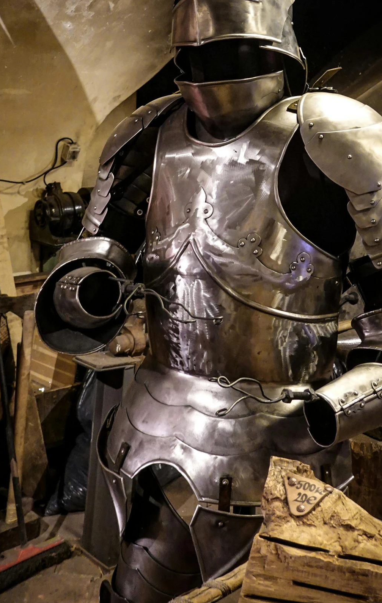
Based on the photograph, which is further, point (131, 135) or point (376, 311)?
point (131, 135)

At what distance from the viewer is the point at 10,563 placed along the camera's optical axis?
2.64 m

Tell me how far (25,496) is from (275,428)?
6.22 ft

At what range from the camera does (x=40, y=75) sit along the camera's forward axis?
2.80 metres

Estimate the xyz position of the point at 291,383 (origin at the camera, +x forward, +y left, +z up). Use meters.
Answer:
(1.67, -0.25, -0.20)

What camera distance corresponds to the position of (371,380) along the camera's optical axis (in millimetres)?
1398

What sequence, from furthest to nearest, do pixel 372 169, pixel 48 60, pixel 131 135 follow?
1. pixel 48 60
2. pixel 131 135
3. pixel 372 169

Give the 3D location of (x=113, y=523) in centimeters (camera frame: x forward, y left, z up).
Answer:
(267, 31, -87)

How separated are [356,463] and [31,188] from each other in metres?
2.02

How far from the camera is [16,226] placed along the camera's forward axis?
331 centimetres

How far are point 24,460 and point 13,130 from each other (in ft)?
5.03

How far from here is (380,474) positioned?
230 cm

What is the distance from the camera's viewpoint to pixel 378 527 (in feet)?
3.76

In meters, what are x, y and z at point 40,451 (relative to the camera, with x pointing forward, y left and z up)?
(3.11, 0.70, -0.69)

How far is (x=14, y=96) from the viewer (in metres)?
2.85

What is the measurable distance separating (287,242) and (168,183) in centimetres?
39

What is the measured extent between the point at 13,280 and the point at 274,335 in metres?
1.92

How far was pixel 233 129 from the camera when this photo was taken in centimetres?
173

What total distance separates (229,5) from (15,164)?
182 cm

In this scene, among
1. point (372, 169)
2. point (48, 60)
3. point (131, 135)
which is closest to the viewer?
point (372, 169)

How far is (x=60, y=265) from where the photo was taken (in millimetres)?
1834

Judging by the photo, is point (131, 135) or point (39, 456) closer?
point (131, 135)

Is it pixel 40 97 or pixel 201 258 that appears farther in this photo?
pixel 40 97
